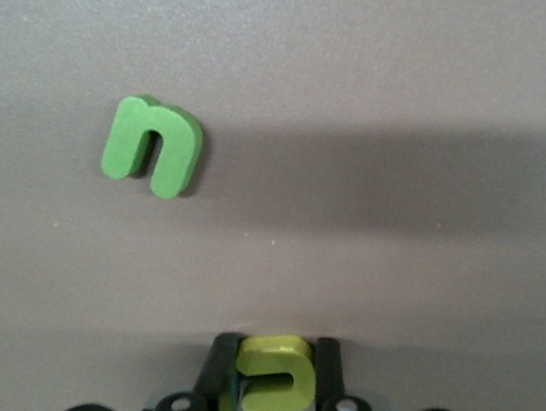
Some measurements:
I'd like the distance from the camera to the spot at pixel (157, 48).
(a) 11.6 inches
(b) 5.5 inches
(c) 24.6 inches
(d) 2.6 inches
(b) 5.5 inches
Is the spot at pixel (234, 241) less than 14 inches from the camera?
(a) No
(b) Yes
(b) Yes
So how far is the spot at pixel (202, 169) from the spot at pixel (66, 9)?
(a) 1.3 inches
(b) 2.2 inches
(b) 2.2 inches
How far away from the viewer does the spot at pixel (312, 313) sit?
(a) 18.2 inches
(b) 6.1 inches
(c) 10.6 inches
(b) 6.1 inches
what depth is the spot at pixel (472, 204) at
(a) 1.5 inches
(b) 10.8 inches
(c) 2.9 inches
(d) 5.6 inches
(d) 5.6 inches
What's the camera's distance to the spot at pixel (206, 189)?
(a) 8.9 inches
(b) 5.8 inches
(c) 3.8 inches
(b) 5.8 inches
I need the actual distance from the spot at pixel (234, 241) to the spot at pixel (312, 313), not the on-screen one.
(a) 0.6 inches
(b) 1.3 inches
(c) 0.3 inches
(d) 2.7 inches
(b) 1.3 inches
